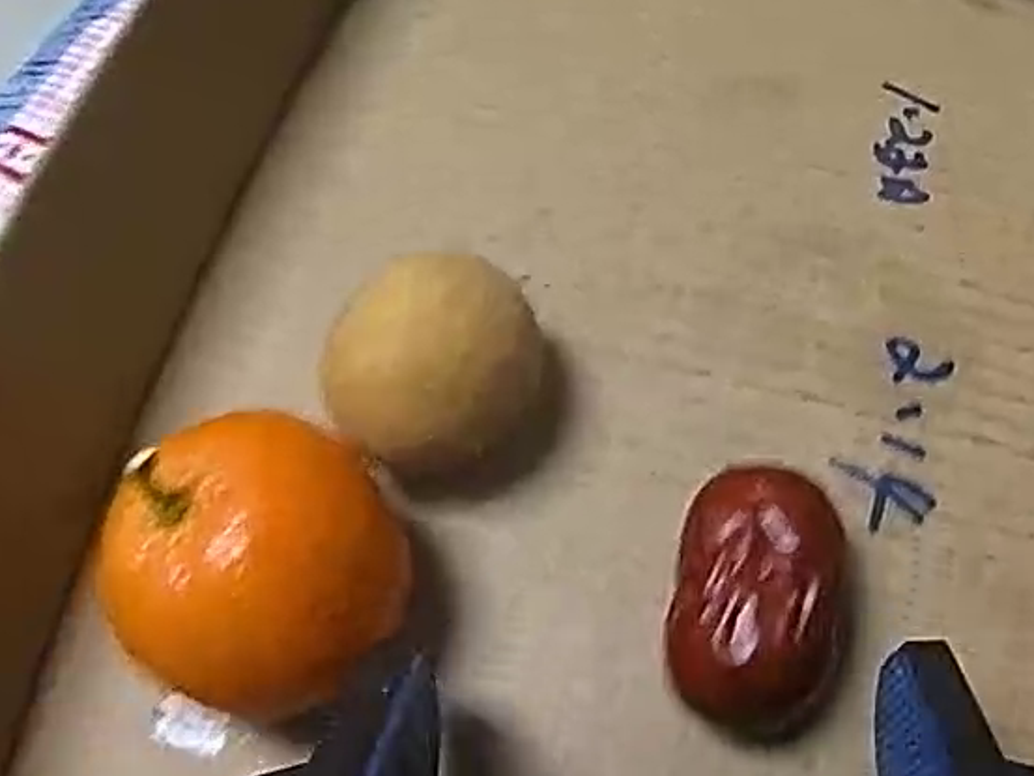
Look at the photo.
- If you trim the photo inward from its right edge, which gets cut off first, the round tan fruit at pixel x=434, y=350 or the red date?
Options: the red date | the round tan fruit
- the red date
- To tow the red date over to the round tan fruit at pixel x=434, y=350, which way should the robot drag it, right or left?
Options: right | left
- left
